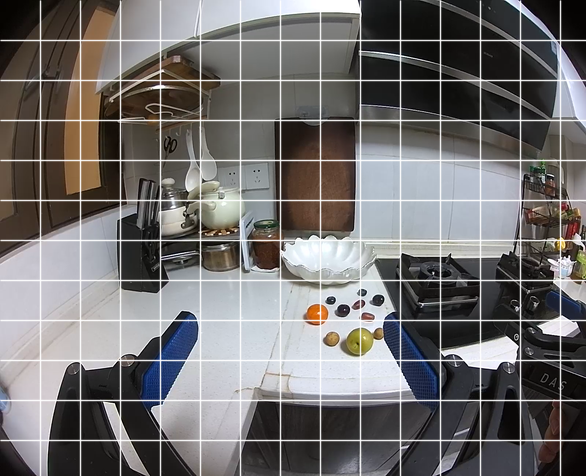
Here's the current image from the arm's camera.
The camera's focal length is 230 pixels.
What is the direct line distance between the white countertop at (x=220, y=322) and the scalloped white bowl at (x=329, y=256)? about 43.2 centimetres
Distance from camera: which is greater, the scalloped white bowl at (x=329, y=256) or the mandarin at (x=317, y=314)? the scalloped white bowl
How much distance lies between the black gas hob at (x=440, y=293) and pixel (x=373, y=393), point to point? about 30.7 centimetres
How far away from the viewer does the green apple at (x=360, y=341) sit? about 34.4 centimetres
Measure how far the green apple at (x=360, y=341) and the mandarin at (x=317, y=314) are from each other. about 11.8 centimetres
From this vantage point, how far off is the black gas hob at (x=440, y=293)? about 44.5 centimetres
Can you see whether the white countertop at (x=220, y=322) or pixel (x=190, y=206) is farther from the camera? pixel (x=190, y=206)
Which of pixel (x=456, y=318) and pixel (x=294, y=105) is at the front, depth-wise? pixel (x=456, y=318)
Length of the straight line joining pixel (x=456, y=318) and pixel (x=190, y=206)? about 77.7 centimetres
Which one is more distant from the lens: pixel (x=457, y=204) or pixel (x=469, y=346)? pixel (x=457, y=204)
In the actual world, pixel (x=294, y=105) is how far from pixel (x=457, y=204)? about 70.4 centimetres
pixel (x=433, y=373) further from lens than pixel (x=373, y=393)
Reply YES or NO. NO
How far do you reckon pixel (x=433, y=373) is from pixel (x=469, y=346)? about 41.8 centimetres
